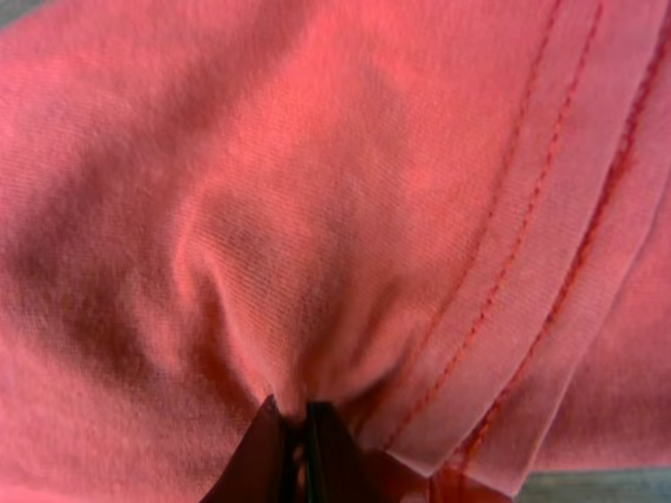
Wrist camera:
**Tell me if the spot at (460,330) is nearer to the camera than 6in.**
yes

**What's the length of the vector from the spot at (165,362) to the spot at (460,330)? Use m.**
0.062m

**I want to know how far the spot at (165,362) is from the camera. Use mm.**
97mm

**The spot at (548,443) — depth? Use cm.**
8.6cm

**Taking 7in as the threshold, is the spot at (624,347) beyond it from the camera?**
no

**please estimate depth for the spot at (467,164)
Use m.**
0.083m

